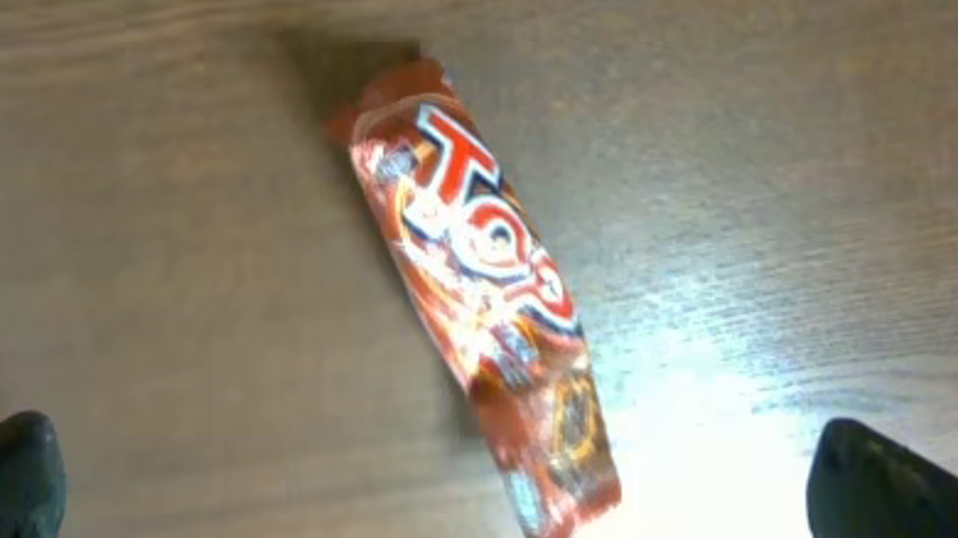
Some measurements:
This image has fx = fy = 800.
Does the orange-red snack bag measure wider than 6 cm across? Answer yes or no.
No

